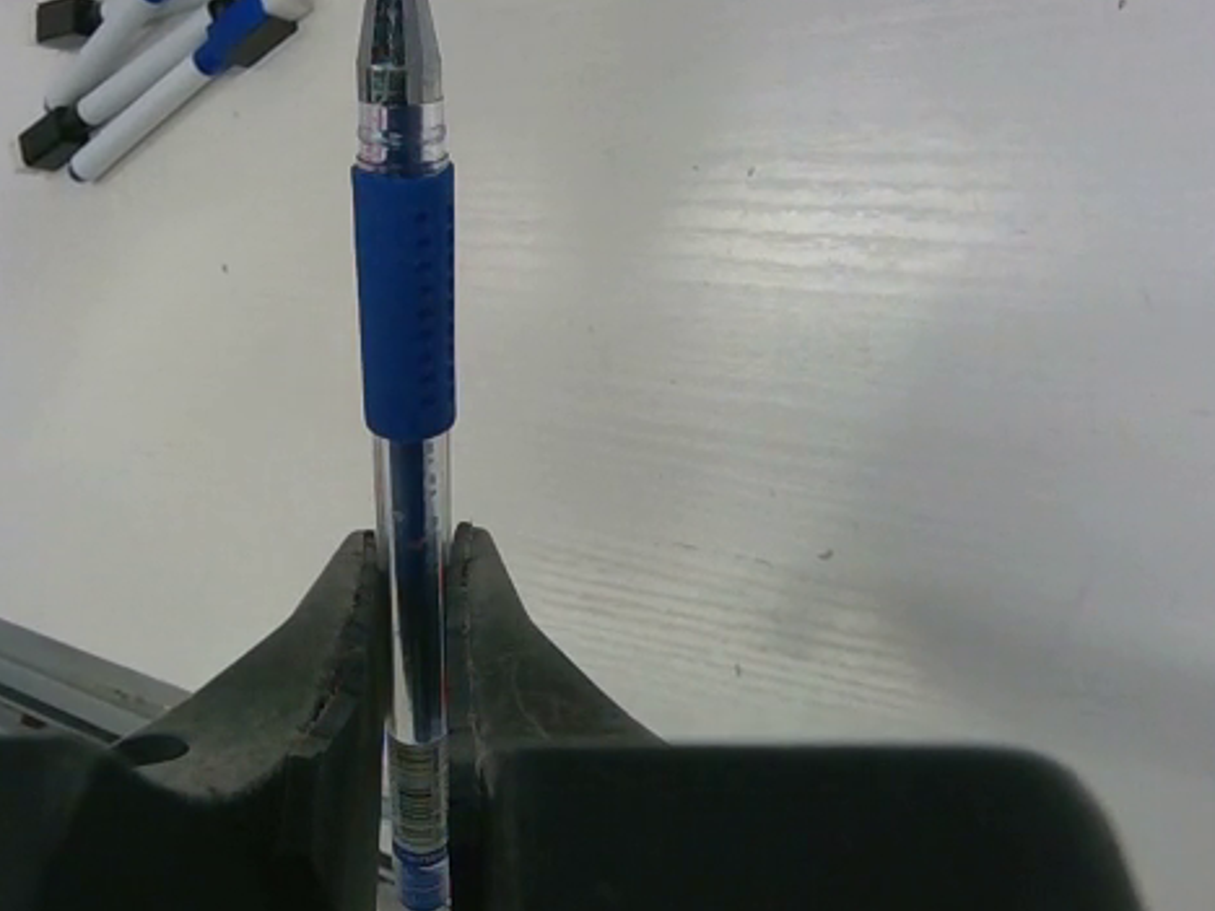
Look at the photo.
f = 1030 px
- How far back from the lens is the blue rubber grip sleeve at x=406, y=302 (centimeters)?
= 11
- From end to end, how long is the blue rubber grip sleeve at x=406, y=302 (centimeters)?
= 3
